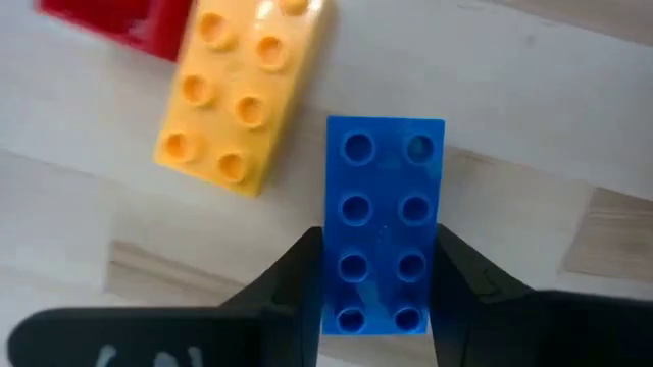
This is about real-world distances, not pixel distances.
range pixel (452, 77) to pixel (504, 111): 0.020 m
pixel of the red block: (133, 24)
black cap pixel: not in frame
